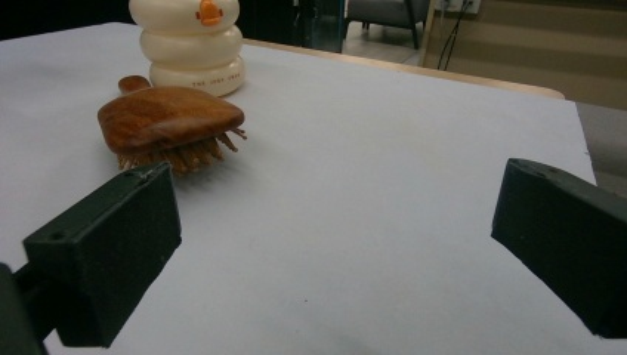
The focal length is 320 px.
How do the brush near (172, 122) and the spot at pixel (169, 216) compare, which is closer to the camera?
The spot at pixel (169, 216) is nearer.
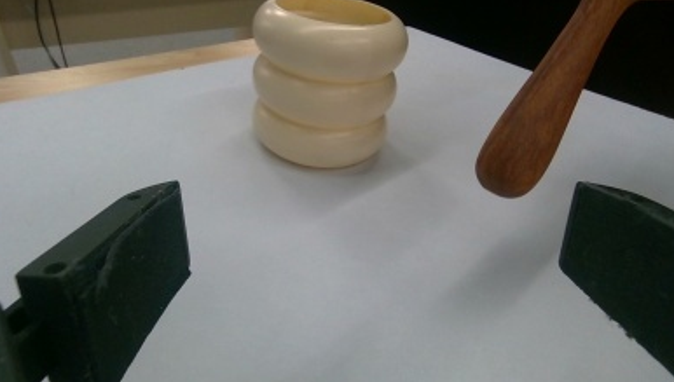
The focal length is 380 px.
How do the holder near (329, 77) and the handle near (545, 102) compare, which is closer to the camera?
The handle is nearer.
